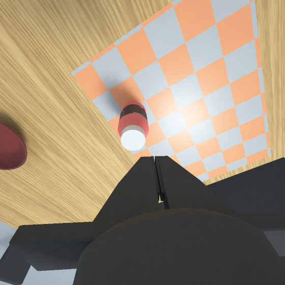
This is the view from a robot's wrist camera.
Operator: Is it the bottle located at (x=133, y=126) or the spot at (x=220, y=114) that's farther from the camera?
Robot: spot at (x=220, y=114)
Operator: Compute the depth of the spot at (x=243, y=141) in camera coordinates. In millimeters, please. Just the number.
Robot: 299
Operator: Please report the distance between the lens and the spot at (x=59, y=9). In millimeters, please. Just the number.
Robot: 183
Operator: If you stretched a string from the bottle located at (x=133, y=126) straight to the spot at (x=76, y=155), how long would it be (millimeters)? Just the number.
Robot: 172
Operator: Please report the distance between the lens and the spot at (x=252, y=77). In millimeters, please. Just the number.
Robot: 234
Operator: Is the spot at (x=76, y=155) in excess of 230mm from the lens? Write 1 for yes and 0 for no.
Robot: 1
Operator: Which is nearest the camera out of the spot at (x=180, y=14) and the spot at (x=6, y=231)?
Robot: spot at (x=180, y=14)
Operator: What's the 3D distance the spot at (x=6, y=231) to the spot at (x=180, y=14) (millimeters)? Just the number.
Robot: 2906
